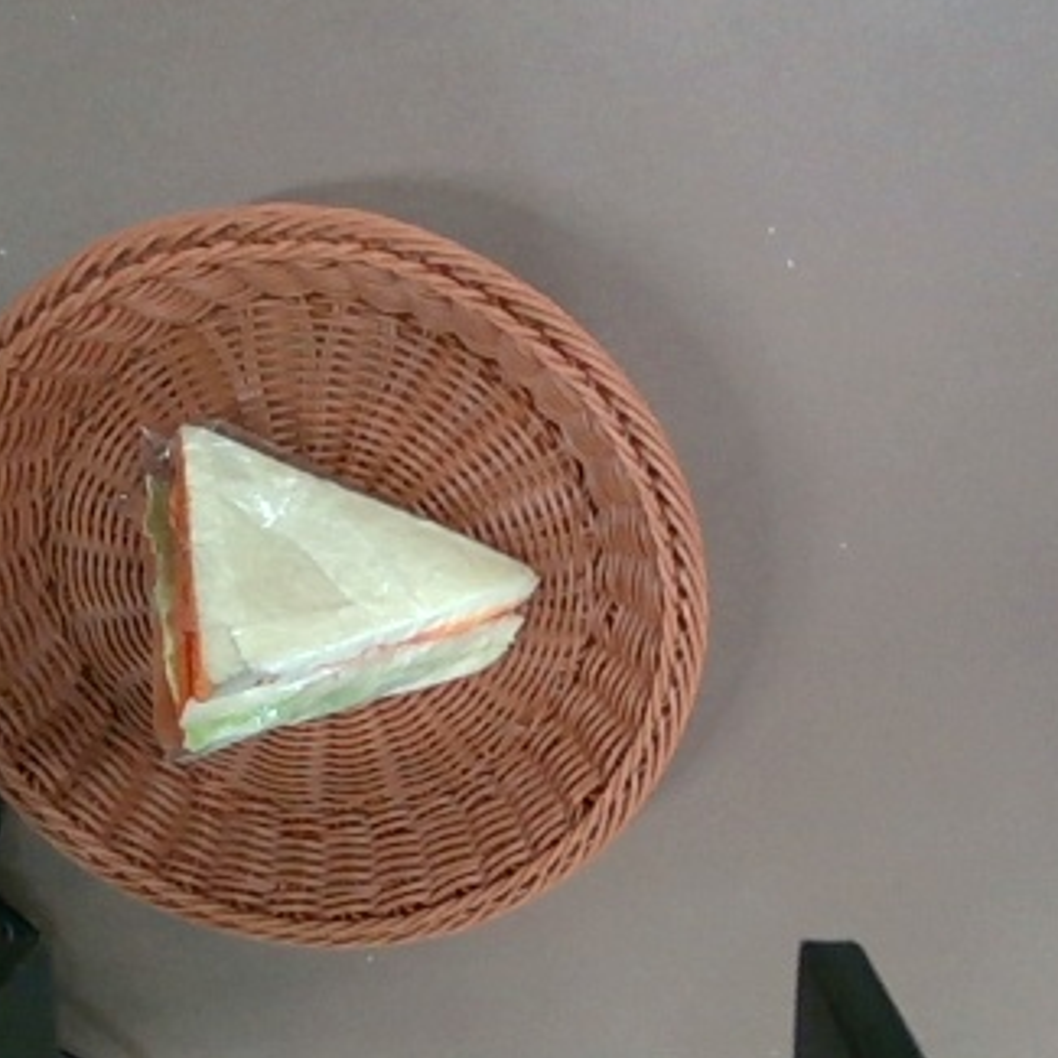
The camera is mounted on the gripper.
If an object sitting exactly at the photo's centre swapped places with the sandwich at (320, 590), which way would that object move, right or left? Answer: Left.
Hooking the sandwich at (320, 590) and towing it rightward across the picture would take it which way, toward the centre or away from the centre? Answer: Toward the centre.
